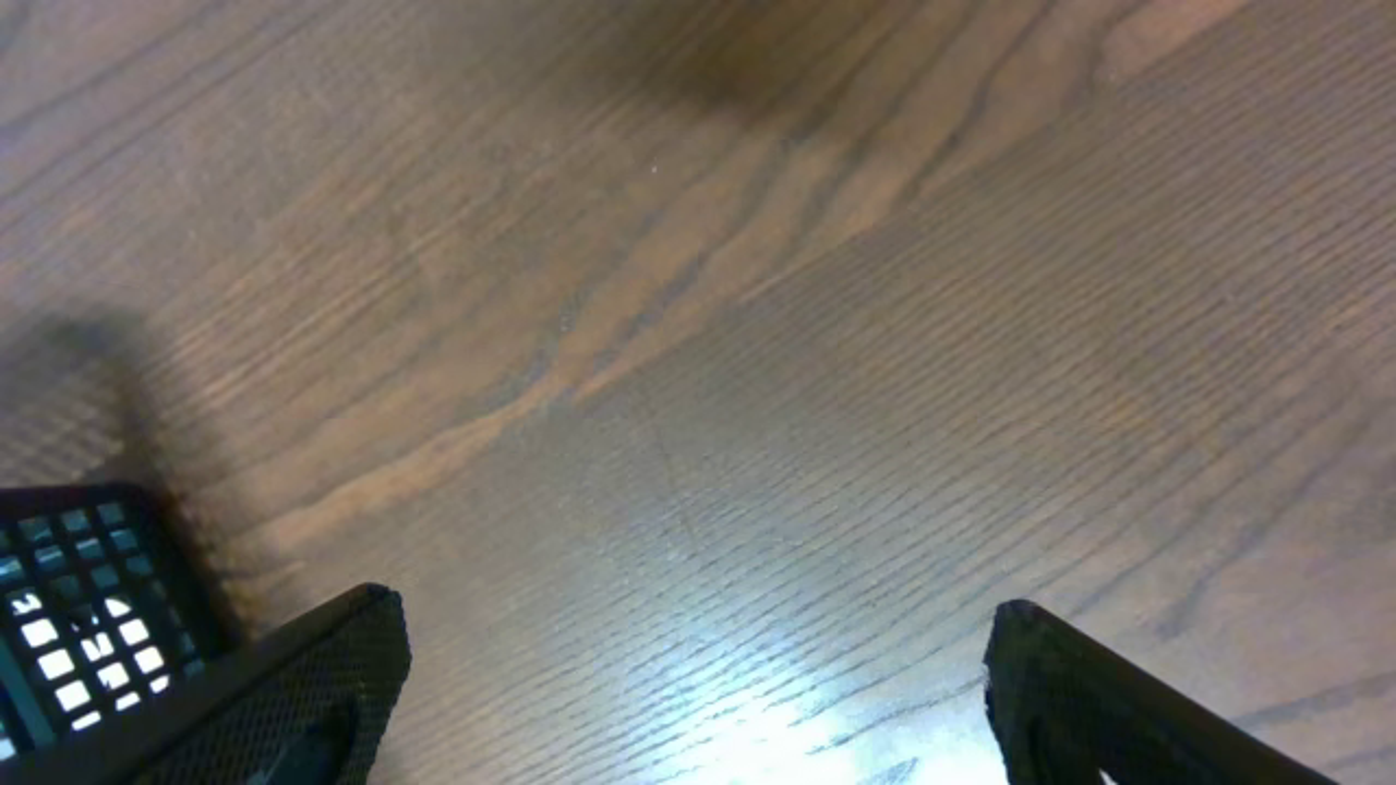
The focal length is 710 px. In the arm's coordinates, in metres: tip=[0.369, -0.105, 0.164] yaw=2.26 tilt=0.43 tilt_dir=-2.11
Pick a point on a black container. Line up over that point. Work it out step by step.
Black container: pixel (66, 622)
Spot straight below the gripper: (764, 470)
Offset right in the image ≈ -0.241 m
Offset up in the image ≈ -0.053 m
Image right, in the arm's axes = (cos(yaw), sin(yaw)) = (cos(2.26), sin(2.26)) = (-0.636, 0.772)
Image up, in the arm's axes = (-sin(yaw), cos(yaw)) = (-0.772, -0.636)
Move = offset right * image right + offset up * image up = -0.241 * (-0.636, 0.772) + (-0.053) * (-0.772, -0.636) = (0.194, -0.152) m
Target = tip + move = (0.369, -0.105) + (0.194, -0.152) = (0.563, -0.257) m
Distance to move = sqrt(0.194^2 + (-0.152)^2) = 0.246 m
Lined up already (within 0.02 m)? 0.246 >= 0.02, so no
